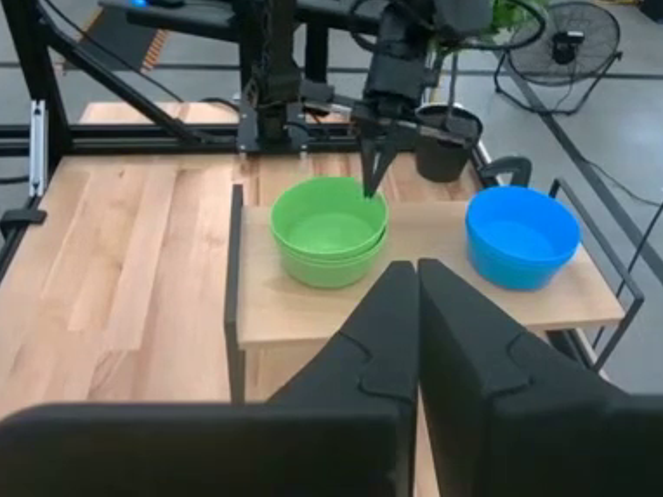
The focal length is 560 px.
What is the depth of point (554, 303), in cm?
58.1
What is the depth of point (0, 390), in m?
0.607
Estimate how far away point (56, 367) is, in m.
0.635
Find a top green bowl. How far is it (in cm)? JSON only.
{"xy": [327, 221], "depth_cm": 62.7}
